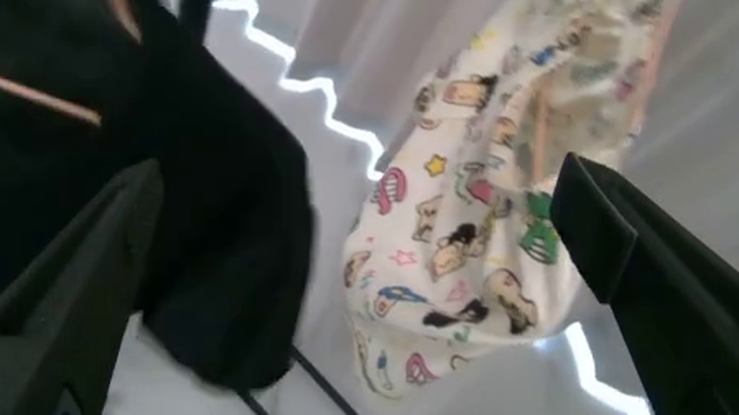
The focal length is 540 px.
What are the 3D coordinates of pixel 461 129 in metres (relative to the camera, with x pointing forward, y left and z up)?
(0.569, -0.096, 0.084)

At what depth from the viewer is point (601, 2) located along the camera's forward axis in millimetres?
409

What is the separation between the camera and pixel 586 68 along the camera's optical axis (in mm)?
410

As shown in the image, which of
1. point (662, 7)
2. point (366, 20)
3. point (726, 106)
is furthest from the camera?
point (366, 20)

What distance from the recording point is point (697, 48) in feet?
2.679

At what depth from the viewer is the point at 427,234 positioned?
549 mm

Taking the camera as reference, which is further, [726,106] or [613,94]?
[726,106]

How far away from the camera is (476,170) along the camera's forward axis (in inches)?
19.43

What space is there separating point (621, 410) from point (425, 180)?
947 mm

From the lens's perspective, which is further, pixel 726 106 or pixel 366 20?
pixel 366 20

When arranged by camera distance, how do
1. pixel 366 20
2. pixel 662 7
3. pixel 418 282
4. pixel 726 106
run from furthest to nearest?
1. pixel 366 20
2. pixel 726 106
3. pixel 418 282
4. pixel 662 7

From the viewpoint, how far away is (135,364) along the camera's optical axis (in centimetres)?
105.2

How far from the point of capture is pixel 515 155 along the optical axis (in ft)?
1.432

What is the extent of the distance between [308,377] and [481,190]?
85.4 centimetres

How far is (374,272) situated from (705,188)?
65.5 cm

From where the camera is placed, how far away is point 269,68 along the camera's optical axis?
1470 mm

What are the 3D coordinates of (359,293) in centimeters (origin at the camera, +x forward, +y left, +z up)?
(53.4, 1.1, -8.5)

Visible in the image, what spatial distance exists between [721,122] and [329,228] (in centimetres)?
85.5

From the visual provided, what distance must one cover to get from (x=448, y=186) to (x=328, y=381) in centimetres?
81.2

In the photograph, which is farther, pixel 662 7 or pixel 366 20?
pixel 366 20

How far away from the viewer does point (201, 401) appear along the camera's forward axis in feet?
3.533

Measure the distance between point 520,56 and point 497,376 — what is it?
3.439 ft

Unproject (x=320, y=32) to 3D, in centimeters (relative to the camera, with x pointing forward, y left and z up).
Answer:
(130.2, 12.4, 44.1)
